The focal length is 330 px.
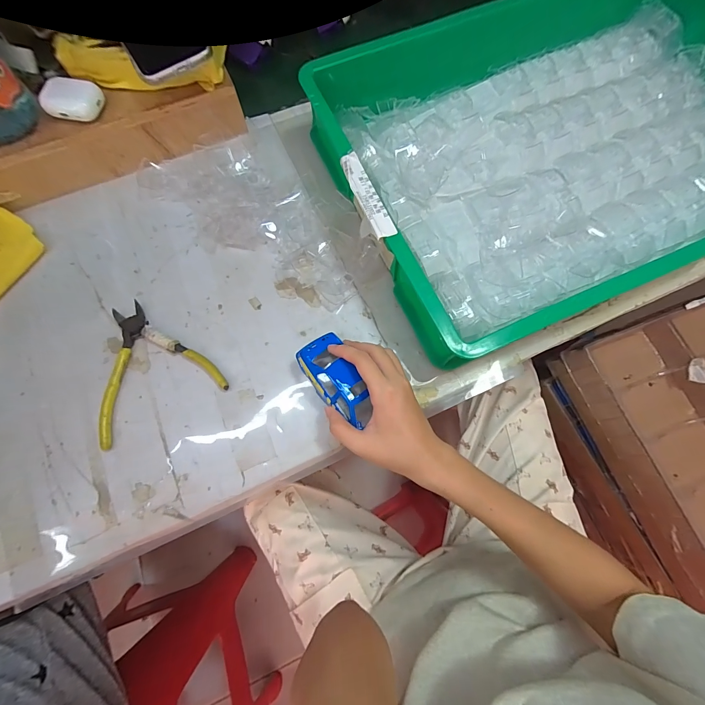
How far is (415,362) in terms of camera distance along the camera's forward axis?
0.355 m

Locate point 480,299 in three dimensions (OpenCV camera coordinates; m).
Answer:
(0.139, -0.057, 0.353)

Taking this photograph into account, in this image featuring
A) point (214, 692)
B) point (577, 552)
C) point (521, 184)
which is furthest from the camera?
point (214, 692)

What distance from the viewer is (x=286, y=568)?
48.2cm

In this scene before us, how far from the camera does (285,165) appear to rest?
420 millimetres

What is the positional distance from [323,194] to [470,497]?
1.239 feet

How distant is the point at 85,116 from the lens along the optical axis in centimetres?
35.9

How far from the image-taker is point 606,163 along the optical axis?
39.9cm

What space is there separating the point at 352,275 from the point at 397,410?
175 mm

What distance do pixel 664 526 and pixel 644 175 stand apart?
1.608 ft

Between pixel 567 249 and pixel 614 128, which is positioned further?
pixel 614 128

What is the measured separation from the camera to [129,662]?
0.569 metres

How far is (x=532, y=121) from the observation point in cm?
40.7

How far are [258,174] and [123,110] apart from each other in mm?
157

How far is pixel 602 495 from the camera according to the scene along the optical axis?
0.578 m

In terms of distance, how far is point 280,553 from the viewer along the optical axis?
0.491m

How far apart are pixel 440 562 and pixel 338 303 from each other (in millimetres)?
391

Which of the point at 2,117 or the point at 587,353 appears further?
the point at 587,353

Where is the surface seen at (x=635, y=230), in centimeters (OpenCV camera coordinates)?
(32.7, -14.0, 37.6)

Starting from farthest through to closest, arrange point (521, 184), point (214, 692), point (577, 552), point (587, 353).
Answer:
point (214, 692) > point (587, 353) > point (521, 184) > point (577, 552)

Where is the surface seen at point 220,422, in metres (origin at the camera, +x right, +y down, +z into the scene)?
(-0.137, 0.073, 0.340)

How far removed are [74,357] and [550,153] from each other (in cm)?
61.0

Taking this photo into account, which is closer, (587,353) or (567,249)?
(567,249)
